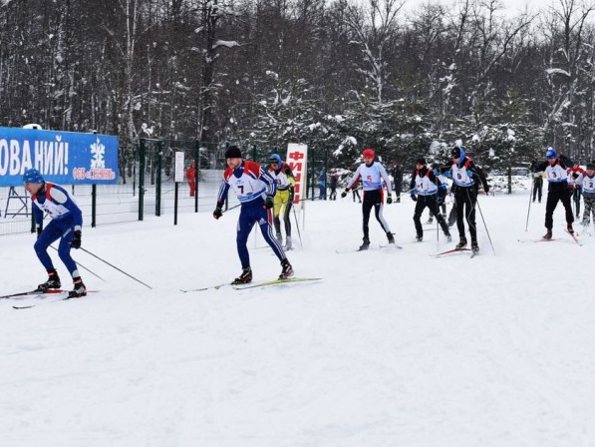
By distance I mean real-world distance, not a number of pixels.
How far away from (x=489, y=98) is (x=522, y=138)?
18098mm

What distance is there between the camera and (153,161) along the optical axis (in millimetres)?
17677

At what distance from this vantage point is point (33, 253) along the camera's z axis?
1127cm

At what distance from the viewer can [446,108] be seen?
157ft

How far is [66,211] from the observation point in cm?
778

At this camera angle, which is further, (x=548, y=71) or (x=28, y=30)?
(x=548, y=71)

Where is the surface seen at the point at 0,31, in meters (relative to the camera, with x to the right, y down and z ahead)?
(-16.93, -10.93, 37.20)

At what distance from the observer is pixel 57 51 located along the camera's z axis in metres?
32.2

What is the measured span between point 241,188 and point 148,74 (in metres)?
26.7

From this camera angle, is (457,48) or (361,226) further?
(457,48)

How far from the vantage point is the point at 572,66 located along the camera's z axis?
47670 millimetres

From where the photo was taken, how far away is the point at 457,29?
152 feet

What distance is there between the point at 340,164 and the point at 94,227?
63.8 ft

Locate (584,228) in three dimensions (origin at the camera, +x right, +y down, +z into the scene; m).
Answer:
(6.37, 0.12, 14.58)

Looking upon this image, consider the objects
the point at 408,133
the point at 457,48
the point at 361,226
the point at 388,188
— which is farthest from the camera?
the point at 457,48

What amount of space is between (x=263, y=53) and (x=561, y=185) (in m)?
33.2

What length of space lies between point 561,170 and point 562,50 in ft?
122

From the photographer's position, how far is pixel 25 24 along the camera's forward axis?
125 feet

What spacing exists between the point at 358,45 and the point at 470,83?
9992 mm

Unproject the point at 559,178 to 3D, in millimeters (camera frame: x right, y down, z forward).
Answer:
(4982, -862, 12480)

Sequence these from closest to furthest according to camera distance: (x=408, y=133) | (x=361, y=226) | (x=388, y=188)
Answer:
(x=388, y=188), (x=361, y=226), (x=408, y=133)

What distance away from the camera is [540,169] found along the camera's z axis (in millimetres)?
12783

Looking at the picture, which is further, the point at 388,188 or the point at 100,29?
the point at 100,29
